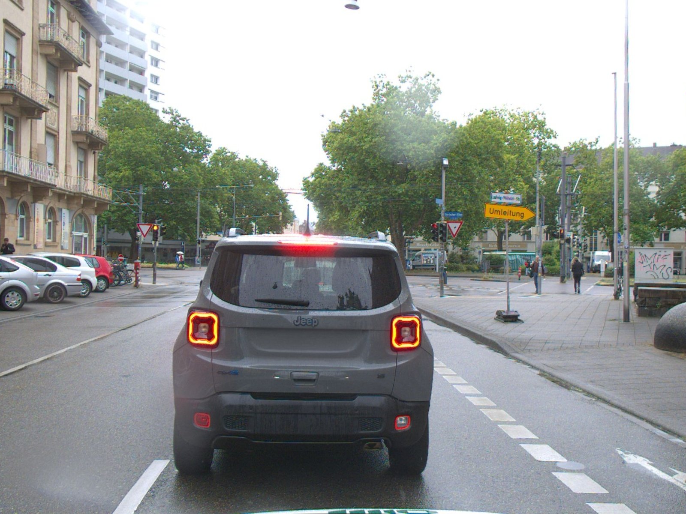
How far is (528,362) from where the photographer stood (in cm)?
1100

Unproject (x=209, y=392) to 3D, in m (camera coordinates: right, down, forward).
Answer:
(-0.83, 0.81, 4.35)

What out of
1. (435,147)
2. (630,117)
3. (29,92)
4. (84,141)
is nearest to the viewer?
(630,117)

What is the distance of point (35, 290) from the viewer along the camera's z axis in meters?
19.6

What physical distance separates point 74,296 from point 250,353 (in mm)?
20340

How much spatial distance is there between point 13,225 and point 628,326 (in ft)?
93.4

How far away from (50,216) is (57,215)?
0.38 m

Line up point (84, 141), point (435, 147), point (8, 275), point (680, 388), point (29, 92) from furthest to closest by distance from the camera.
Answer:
point (435, 147) → point (84, 141) → point (29, 92) → point (8, 275) → point (680, 388)

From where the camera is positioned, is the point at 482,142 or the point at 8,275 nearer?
the point at 8,275

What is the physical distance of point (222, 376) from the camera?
4.33 metres

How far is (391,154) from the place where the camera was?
70925mm

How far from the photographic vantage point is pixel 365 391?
14.2 feet

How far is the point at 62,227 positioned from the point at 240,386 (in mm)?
38319

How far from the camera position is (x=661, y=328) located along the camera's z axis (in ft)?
38.2

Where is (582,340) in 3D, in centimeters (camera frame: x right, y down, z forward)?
(429, 143, 1241)

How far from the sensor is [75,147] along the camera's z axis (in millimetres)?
41523

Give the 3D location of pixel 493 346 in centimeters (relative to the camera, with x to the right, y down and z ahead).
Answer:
(279, 159, 1284)

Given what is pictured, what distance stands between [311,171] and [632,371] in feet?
225

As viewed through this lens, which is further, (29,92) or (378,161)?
(378,161)

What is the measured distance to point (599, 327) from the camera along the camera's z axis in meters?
14.5

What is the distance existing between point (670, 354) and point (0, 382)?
32.0ft

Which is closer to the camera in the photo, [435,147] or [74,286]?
[74,286]

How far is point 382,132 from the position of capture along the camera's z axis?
7245cm
